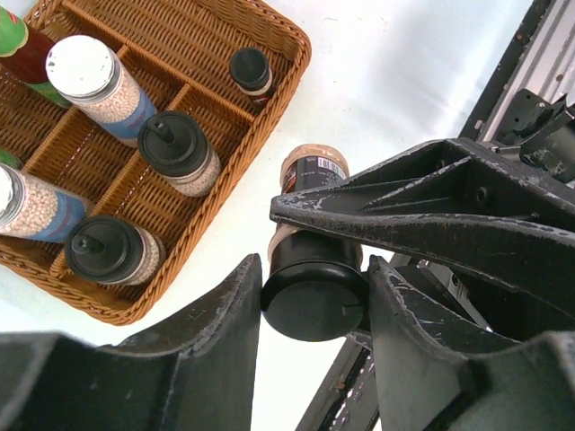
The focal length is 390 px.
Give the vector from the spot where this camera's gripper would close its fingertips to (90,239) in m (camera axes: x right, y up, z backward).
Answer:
(-0.175, -0.002, -0.187)

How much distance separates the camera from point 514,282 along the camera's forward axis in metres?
0.10

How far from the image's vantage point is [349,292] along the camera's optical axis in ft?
0.45

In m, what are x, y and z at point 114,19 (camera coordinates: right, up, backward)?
(-0.220, 0.251, -0.512)

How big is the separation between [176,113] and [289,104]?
0.17 meters

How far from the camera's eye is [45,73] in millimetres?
406

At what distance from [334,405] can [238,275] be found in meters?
0.42

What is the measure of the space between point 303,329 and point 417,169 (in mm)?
83

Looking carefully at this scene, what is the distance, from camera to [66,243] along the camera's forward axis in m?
0.37

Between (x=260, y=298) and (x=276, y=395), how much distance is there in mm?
407

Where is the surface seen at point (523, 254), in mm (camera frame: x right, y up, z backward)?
(65, -11, -101)

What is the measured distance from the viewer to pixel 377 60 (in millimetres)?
524

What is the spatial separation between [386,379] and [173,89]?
485 millimetres

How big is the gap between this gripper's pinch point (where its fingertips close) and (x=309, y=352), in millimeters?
359

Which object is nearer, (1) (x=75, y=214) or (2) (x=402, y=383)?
(2) (x=402, y=383)

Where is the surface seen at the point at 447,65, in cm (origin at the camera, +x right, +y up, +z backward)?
(22.7, 21.3, -52.6)

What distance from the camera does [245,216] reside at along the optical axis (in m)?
0.49

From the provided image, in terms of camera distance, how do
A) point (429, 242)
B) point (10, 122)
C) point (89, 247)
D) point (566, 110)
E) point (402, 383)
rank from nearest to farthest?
1. point (402, 383)
2. point (429, 242)
3. point (89, 247)
4. point (566, 110)
5. point (10, 122)

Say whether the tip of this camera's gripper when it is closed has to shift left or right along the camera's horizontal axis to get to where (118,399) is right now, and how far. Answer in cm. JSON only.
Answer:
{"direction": "left", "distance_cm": 2.9}

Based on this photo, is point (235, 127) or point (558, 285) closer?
point (558, 285)

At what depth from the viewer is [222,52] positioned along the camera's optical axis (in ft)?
1.68

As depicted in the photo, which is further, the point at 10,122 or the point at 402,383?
the point at 10,122

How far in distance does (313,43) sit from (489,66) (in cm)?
25.4

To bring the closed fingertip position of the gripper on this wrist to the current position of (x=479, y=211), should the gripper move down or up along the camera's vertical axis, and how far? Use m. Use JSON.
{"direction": "up", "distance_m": 0.020}

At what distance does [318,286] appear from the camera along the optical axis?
0.13 metres

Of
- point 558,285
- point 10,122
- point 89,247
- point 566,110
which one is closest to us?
point 558,285

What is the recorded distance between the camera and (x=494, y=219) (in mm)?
107
